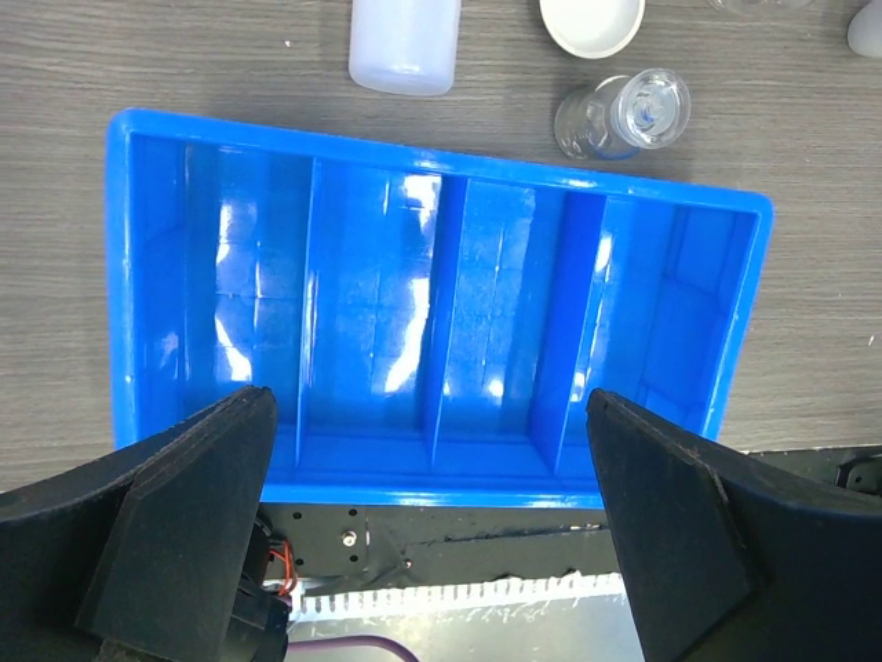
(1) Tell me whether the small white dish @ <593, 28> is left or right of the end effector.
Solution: right
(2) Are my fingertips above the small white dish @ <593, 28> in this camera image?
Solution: no
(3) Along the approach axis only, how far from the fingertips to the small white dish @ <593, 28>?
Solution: 10.5 inches
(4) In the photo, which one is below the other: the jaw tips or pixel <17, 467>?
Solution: pixel <17, 467>
